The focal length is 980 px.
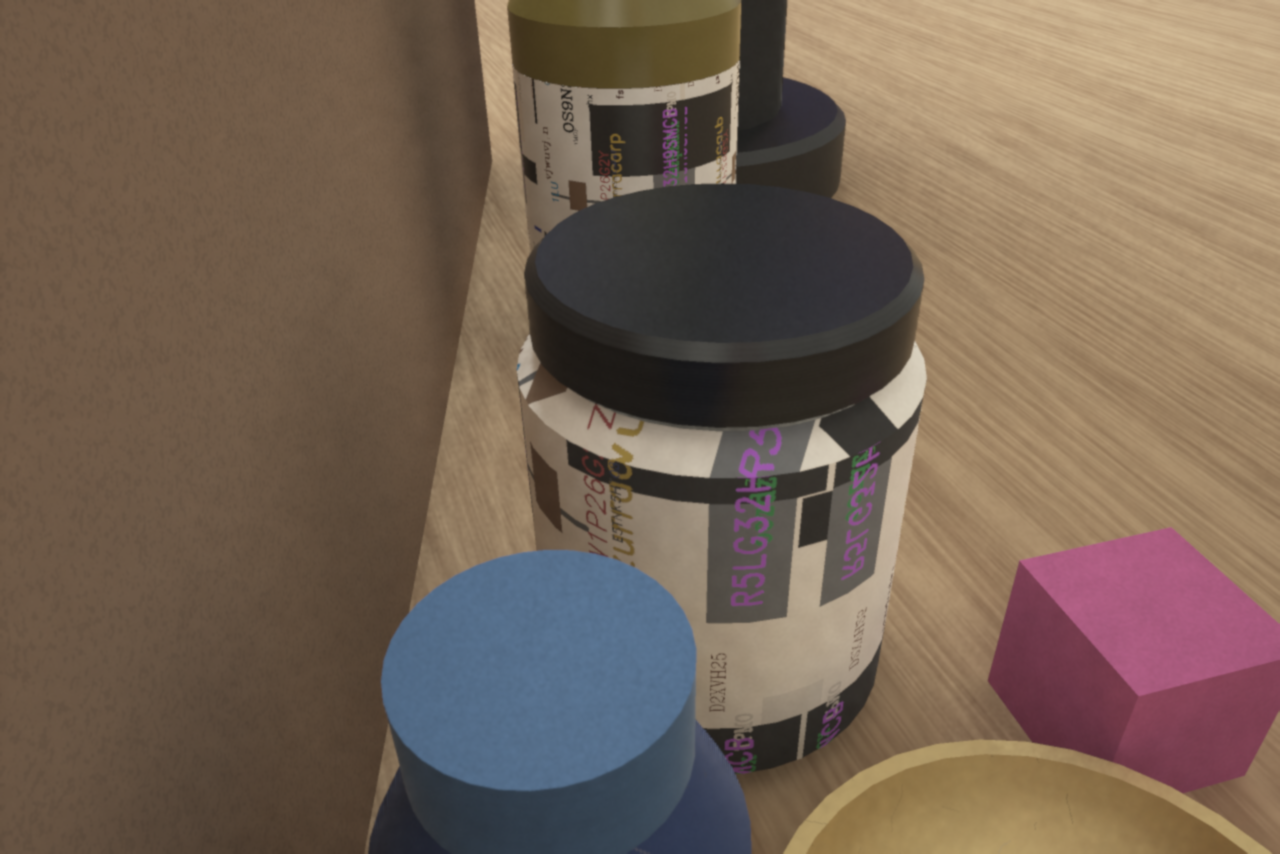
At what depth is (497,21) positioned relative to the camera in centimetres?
73.9

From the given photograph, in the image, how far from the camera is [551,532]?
171 mm

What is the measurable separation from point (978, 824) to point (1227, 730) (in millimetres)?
50

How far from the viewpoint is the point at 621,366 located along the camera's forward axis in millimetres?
141

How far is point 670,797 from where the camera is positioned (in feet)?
0.303

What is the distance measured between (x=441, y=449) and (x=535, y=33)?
4.59 inches

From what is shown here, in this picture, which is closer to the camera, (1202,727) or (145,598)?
(145,598)

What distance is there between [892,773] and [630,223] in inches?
4.11

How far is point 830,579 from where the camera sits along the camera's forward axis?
0.161 m

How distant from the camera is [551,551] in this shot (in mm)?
106

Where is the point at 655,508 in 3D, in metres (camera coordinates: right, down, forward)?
(0.002, 0.012, 0.149)

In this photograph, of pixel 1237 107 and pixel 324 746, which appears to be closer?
pixel 324 746

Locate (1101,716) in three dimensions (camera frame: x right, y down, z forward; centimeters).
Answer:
(8.1, 5.1, 17.1)

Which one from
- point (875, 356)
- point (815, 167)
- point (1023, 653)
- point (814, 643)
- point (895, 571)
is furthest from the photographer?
point (815, 167)

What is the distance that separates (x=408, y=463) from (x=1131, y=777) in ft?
0.539

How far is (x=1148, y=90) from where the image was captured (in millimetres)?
556

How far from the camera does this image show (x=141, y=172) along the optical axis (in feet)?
0.340

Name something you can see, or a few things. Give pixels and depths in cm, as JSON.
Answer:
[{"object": "jar", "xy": [733, 434], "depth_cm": 14.5}]
